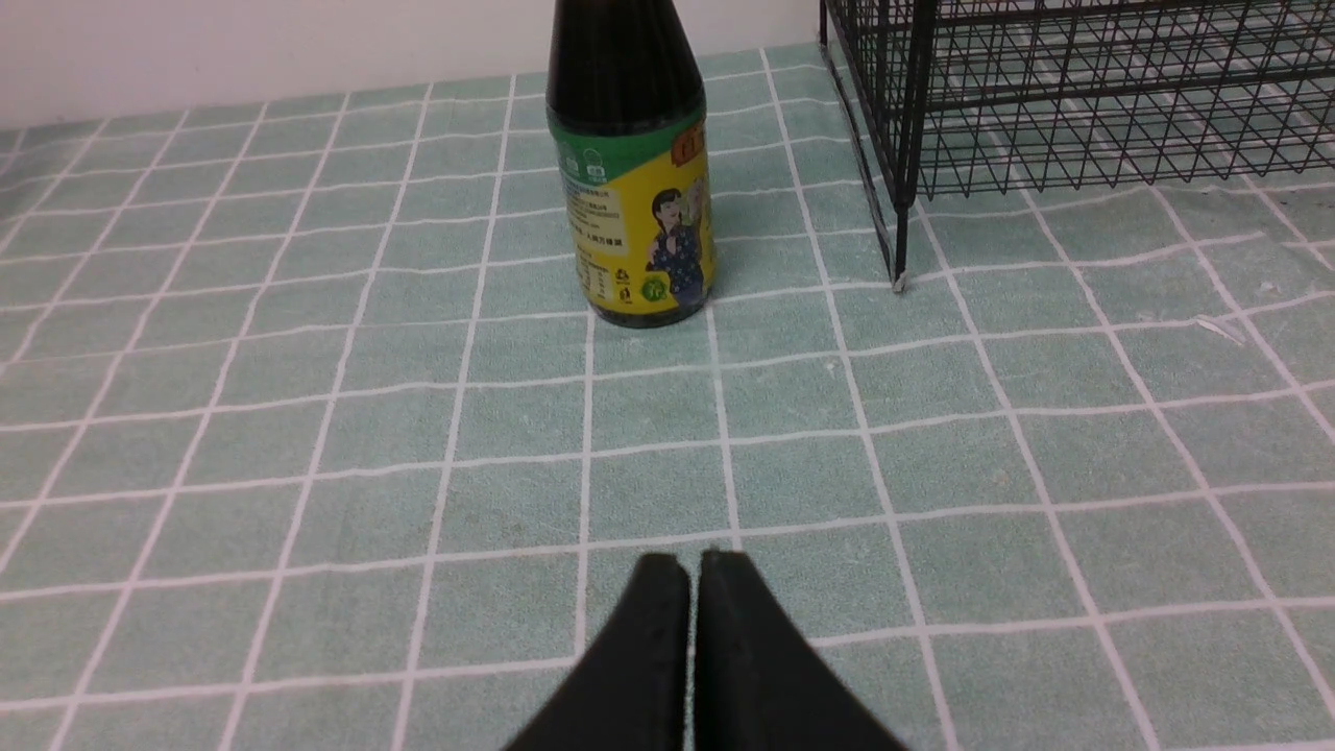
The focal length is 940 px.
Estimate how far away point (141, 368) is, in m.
0.379
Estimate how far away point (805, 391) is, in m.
0.341
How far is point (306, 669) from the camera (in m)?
0.271
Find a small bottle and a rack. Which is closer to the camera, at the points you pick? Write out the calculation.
Small bottle: pixel (623, 74), depth ≈ 30.8 cm
Rack: pixel (1110, 123), depth ≈ 45.9 cm
Depths: 30.8 < 45.9
Closer: small bottle
